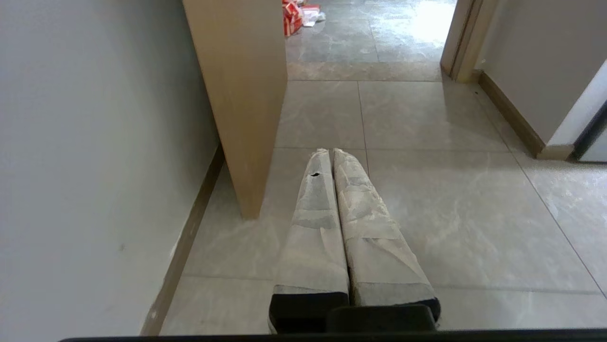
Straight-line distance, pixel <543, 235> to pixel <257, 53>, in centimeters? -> From pixel <543, 235> to pixel <257, 53> it is 108.2cm.
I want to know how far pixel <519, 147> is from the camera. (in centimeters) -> Seen from the camera, pixel <519, 147> lies at a depth of 129.2cm.
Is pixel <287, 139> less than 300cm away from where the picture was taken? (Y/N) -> Y.
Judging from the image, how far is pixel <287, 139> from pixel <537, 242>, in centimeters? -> The real-world distance between pixel <287, 139> and pixel <537, 242> is approximately 97.4cm.
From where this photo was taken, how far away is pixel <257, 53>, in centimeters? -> Relative to the camera, pixel <257, 53> sits at a depth of 99.1cm.
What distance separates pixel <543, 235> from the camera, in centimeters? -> The distance between the lens and pixel <543, 235> is 97.8cm.
